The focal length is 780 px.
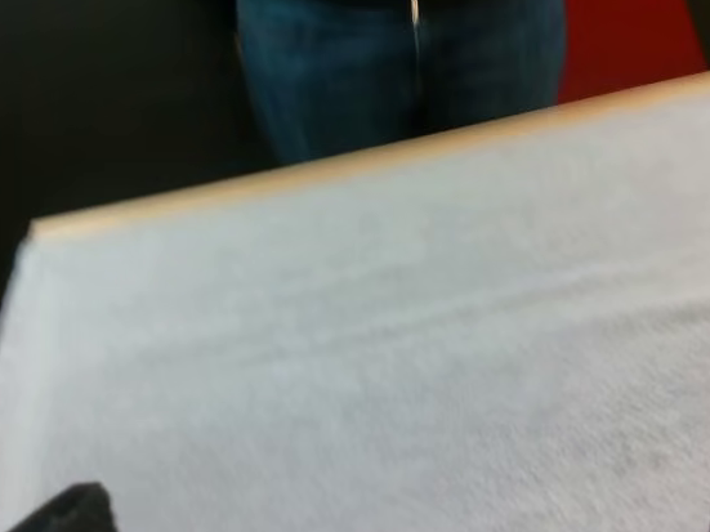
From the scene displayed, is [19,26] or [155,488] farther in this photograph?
[19,26]

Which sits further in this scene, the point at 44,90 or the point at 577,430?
the point at 44,90

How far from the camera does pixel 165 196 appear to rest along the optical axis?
0.765 m

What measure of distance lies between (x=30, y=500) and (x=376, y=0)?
580 mm

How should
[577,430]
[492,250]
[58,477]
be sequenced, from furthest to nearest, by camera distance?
[492,250]
[58,477]
[577,430]

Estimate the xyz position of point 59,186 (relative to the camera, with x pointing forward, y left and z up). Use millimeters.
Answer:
(1346, 497, 134)

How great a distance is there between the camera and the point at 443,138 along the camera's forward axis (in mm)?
768

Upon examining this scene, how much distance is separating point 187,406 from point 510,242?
0.914 ft

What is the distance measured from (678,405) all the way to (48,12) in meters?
1.083

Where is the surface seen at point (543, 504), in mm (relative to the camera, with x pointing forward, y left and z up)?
(434, -105, -133)

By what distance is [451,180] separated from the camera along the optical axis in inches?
27.93

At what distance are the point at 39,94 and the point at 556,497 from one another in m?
1.101

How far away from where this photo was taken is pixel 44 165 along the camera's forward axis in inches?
52.05

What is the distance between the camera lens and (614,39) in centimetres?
110.4

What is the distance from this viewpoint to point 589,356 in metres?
0.515

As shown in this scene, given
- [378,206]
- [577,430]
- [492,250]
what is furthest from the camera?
[378,206]

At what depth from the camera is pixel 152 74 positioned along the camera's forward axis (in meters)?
1.289

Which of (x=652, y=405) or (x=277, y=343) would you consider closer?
(x=652, y=405)

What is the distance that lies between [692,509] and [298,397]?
24.9 cm

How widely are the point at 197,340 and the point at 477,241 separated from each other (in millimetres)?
233

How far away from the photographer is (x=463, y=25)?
2.823 feet

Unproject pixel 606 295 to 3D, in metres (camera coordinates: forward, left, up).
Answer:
(0.558, -0.179, -0.021)

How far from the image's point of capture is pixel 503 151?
73.5 cm
